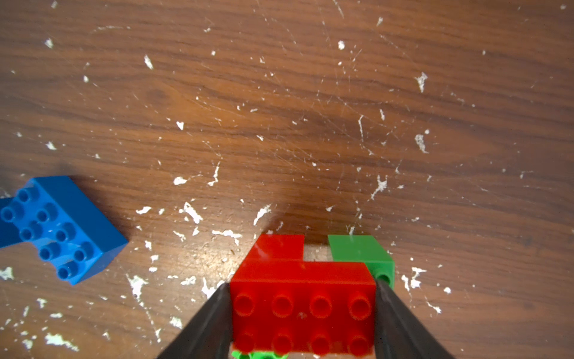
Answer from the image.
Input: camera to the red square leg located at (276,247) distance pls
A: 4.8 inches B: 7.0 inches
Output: A: 4.8 inches
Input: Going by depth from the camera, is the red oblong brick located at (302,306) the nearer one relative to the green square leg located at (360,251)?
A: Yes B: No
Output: A: Yes
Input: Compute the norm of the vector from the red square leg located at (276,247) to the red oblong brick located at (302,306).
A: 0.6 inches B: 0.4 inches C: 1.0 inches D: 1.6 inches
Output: D: 1.6 inches
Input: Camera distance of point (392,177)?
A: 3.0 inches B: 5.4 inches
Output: B: 5.4 inches
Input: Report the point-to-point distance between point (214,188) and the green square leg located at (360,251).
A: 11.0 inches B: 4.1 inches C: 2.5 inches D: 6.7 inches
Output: B: 4.1 inches
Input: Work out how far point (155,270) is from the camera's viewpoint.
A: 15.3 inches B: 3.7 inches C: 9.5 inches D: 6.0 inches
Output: D: 6.0 inches
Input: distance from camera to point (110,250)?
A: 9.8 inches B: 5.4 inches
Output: B: 5.4 inches
